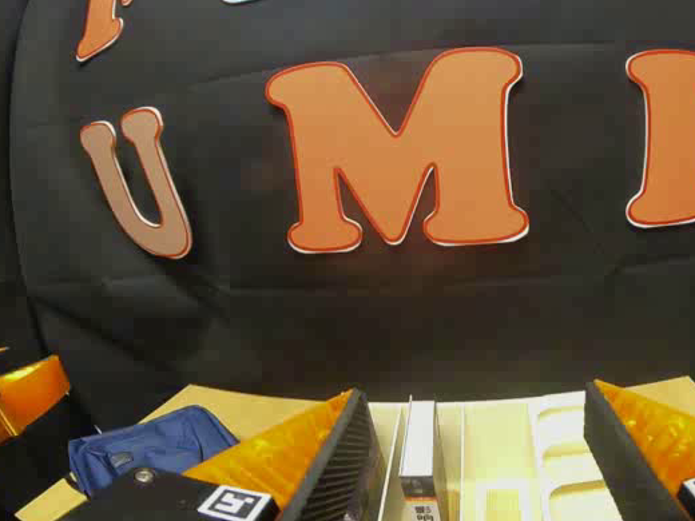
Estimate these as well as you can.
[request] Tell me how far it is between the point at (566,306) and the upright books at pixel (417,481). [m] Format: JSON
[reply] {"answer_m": 0.435}
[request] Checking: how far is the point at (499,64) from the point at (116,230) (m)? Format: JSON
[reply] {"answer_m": 0.753}
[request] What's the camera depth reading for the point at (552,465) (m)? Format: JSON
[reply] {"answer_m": 0.390}
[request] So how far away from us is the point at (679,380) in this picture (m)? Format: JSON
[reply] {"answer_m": 0.636}
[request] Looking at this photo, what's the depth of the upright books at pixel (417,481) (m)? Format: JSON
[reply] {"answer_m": 0.333}
